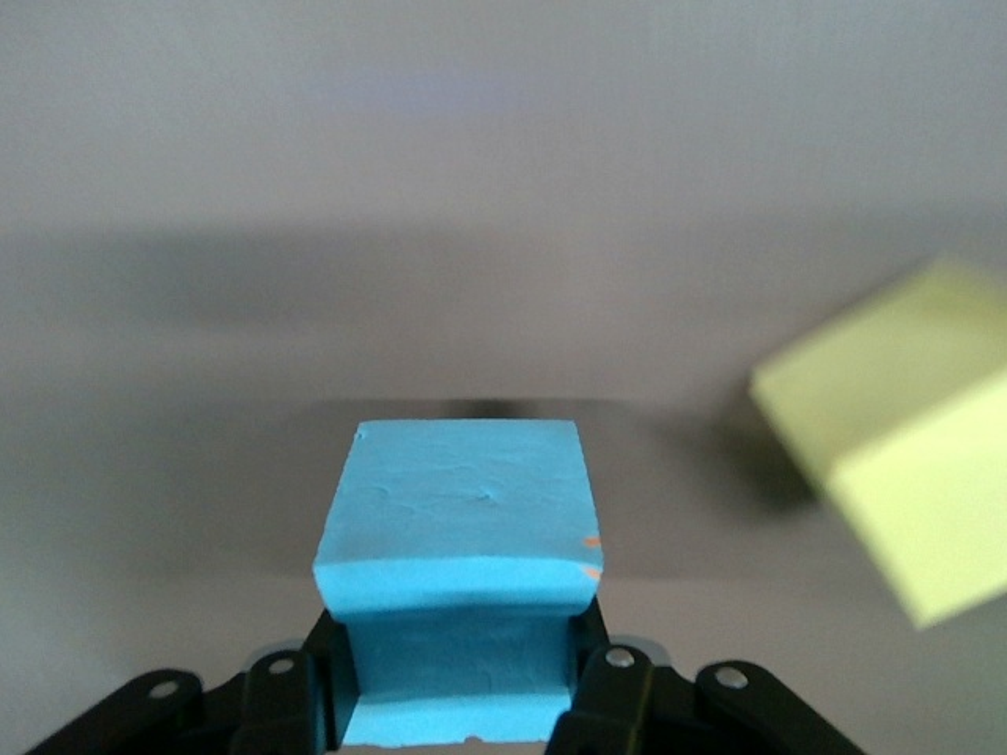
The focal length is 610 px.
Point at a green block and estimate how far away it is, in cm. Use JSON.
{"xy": [886, 401], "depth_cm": 16.2}
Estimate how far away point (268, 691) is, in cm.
10.6
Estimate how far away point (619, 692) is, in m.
0.103
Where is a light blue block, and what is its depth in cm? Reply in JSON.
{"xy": [460, 557], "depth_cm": 12.2}
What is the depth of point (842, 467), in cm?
15.3
